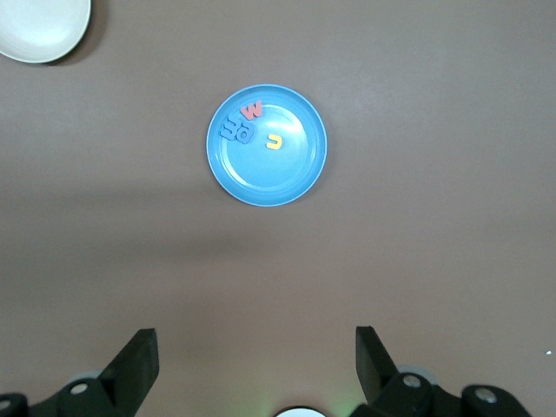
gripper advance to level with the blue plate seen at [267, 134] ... 16.5 in
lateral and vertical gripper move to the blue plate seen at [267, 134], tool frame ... left: 0.3 in, up: 5.5 in
